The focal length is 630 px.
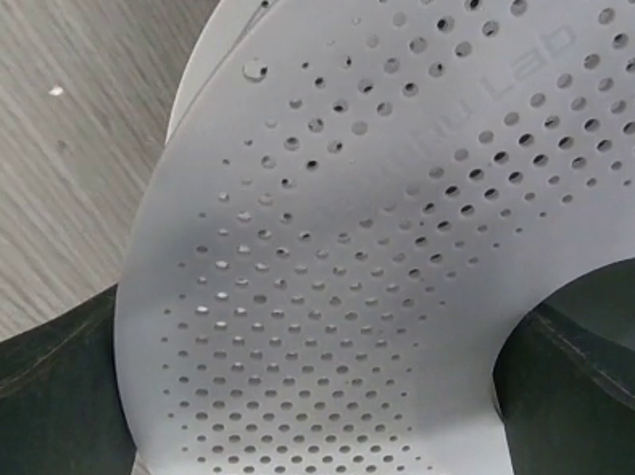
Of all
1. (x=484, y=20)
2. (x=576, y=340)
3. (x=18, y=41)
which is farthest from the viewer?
(x=18, y=41)

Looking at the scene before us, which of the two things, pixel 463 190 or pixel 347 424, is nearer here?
pixel 463 190

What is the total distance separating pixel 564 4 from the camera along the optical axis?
8.2 cm

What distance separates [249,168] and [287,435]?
5.7 centimetres

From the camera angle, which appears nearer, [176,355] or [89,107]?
[176,355]

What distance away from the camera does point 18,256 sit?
179 millimetres

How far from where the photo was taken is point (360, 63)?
85 mm

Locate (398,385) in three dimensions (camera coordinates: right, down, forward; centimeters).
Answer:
(1.5, 2.7, 11.7)

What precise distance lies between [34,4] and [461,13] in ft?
0.345

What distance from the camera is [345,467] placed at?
0.421ft

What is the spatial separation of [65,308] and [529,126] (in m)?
0.150

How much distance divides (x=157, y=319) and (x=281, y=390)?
0.087 feet

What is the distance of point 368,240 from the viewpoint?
100 mm

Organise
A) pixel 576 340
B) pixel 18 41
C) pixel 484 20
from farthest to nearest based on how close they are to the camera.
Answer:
pixel 18 41
pixel 576 340
pixel 484 20

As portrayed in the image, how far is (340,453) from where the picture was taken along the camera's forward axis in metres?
0.126

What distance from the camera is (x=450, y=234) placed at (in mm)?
101

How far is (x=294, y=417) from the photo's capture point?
0.395 ft

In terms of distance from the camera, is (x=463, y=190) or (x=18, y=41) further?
(x=18, y=41)

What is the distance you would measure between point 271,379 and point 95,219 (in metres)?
0.085

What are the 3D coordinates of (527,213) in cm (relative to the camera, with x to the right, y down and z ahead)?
(3.4, -0.4, 10.0)

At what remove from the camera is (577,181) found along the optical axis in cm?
9.7

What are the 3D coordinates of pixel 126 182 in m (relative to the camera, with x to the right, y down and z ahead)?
(-0.051, -0.015, 0.169)

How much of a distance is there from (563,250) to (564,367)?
1.9cm
